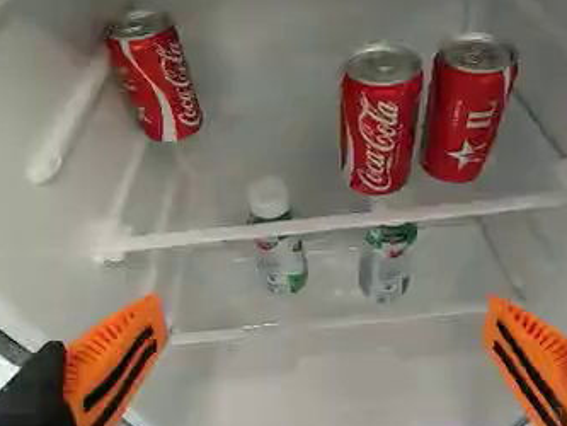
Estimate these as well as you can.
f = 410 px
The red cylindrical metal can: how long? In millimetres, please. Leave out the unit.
111
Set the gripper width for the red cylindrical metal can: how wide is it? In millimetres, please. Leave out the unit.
58
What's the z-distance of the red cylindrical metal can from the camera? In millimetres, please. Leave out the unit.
281
